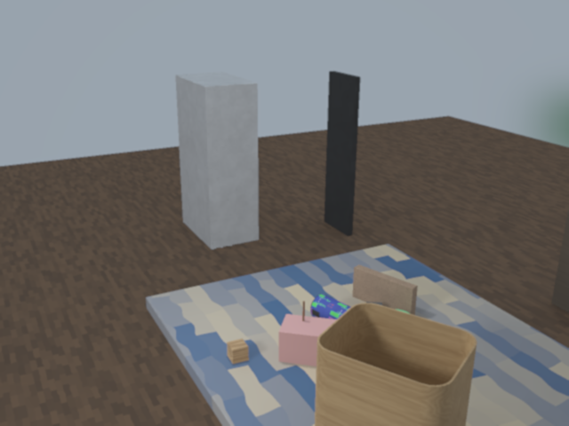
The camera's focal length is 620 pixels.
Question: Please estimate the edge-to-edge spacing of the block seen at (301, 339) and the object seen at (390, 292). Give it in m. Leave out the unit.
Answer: 0.192

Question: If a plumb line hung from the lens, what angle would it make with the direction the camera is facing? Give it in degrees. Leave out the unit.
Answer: 70

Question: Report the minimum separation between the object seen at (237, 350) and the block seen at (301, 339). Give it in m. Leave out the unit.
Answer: 0.056

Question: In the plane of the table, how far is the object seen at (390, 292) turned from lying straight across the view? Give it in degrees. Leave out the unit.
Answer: 42

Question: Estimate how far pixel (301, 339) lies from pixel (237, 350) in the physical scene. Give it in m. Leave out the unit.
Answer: 0.120

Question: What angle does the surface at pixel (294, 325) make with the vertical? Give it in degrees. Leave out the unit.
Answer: 90

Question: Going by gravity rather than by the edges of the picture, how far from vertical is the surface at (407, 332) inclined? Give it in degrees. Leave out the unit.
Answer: 0

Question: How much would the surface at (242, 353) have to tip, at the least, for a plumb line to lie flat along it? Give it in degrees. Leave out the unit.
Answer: 1

